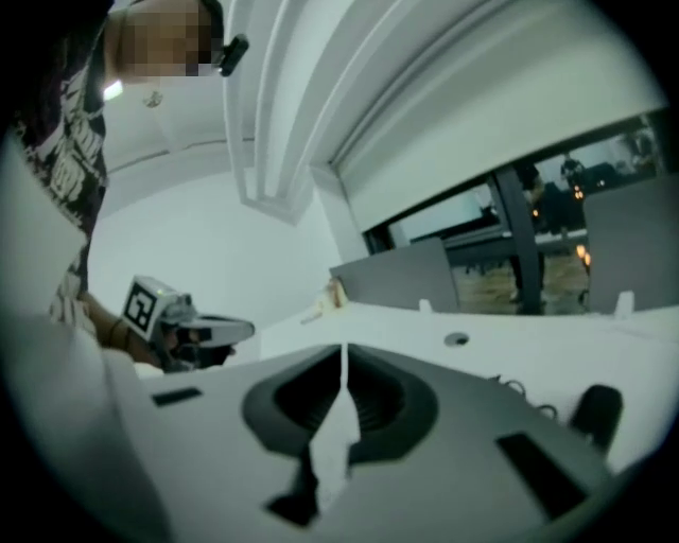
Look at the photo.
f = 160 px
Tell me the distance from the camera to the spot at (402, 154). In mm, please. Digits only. 653
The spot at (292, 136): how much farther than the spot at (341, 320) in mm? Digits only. 172
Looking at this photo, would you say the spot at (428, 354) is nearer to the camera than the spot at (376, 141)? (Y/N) Y
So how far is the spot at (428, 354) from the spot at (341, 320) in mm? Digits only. 476
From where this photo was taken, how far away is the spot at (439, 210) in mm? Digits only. 706
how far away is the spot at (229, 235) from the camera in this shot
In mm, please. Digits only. 1455
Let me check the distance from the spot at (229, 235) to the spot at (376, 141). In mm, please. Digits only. 1591
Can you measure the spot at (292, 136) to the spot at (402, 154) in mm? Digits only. 805
